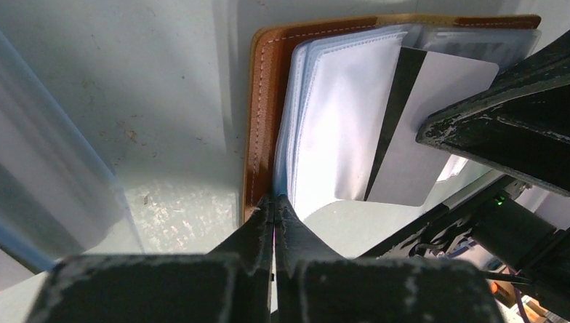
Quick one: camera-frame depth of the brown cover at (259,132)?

about 12.5 centimetres

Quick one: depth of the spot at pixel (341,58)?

about 12.1 centimetres

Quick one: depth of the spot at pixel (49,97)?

about 8.3 centimetres

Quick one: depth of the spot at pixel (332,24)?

about 11.6 centimetres

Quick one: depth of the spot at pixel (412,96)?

about 14.8 centimetres

